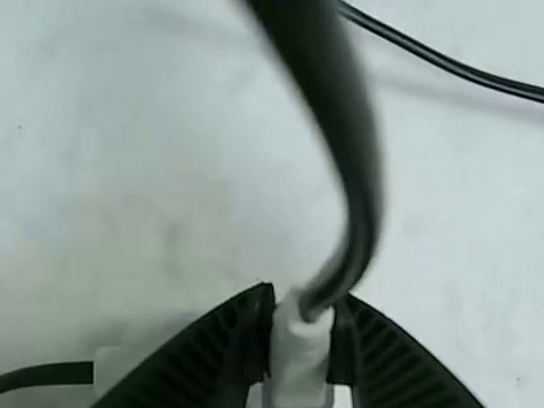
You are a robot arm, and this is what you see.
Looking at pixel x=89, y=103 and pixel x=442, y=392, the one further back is pixel x=89, y=103.
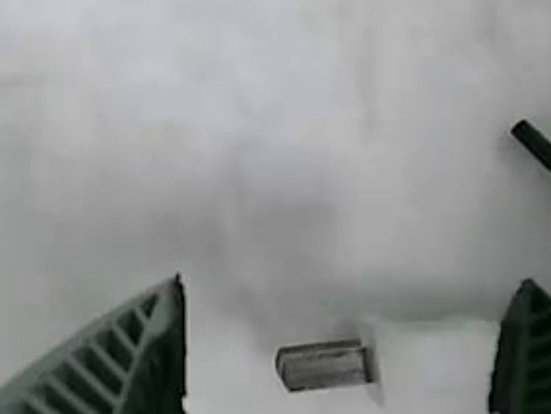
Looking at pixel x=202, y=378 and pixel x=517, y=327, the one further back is pixel x=202, y=378.
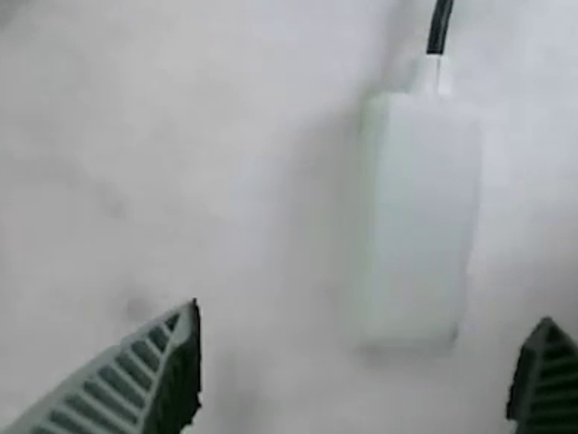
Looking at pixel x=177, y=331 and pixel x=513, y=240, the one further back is pixel x=513, y=240.
